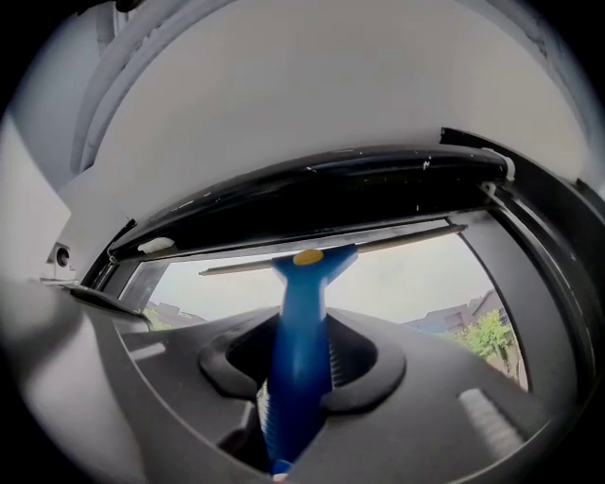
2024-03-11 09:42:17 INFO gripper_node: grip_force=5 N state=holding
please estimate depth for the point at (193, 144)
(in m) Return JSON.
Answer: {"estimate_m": 0.175}
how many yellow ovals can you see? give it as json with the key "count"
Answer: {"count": 1}
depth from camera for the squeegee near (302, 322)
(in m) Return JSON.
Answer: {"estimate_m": 0.078}
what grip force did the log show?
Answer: the log shows a grip force of 5 N.
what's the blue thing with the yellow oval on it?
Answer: a squeegee
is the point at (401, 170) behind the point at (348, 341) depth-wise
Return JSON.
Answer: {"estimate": true}
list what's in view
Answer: there's a blue squeegee, a dark gripper, a long black bar, a pale wall, and some greenery and buildings.
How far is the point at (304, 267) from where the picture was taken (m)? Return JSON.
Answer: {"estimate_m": 0.109}
